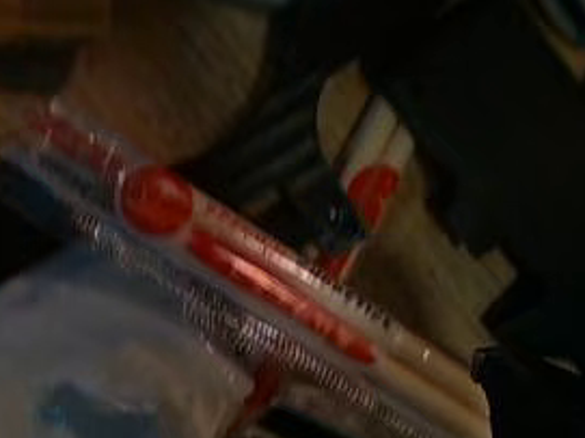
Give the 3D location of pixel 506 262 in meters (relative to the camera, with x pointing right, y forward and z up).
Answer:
(0.035, 0.155, -0.007)

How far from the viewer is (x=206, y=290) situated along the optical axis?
0.127m

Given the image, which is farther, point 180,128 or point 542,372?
point 180,128

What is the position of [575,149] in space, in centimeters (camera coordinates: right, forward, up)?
(4.4, 14.9, 1.1)

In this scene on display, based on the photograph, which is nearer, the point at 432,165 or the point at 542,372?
the point at 542,372

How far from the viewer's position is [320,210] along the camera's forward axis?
5.59 inches

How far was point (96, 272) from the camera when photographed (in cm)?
13.1

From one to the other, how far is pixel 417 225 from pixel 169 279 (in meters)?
0.049

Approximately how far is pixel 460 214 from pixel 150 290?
5.2 centimetres

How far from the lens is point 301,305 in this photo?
13.0 cm

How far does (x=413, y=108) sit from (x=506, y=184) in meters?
0.019

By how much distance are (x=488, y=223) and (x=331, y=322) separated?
0.033 metres

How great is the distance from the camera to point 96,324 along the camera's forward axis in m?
0.130

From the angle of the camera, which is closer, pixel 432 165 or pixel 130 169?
pixel 130 169

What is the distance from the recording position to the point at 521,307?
153 mm

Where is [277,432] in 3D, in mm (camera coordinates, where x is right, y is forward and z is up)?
(-3, 140, -34)

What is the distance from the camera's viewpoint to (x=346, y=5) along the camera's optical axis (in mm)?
143

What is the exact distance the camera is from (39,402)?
0.423 ft

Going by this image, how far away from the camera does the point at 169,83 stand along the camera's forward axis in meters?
0.144
